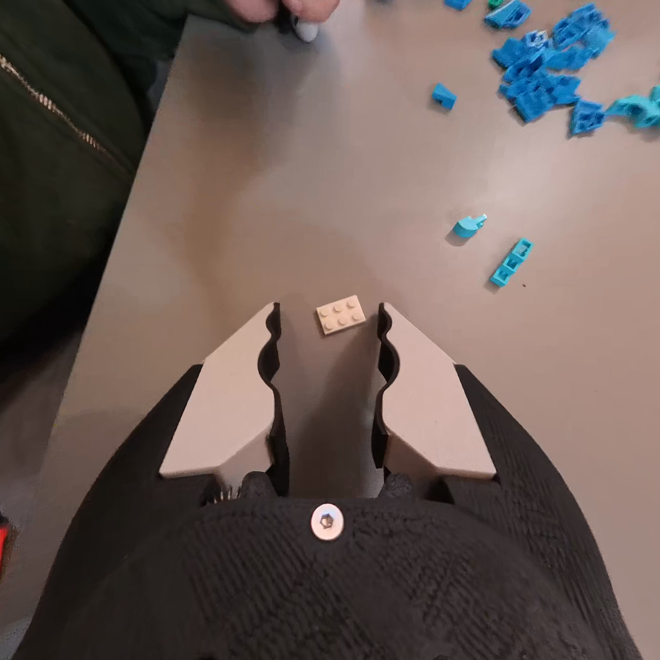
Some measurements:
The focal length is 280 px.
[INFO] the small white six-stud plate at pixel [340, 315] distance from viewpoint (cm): 15.7
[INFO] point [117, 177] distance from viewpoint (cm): 23.4
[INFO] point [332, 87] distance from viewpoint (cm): 19.4
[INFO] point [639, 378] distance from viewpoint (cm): 14.5
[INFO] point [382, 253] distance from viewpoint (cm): 16.6
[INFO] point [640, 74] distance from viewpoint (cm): 18.7
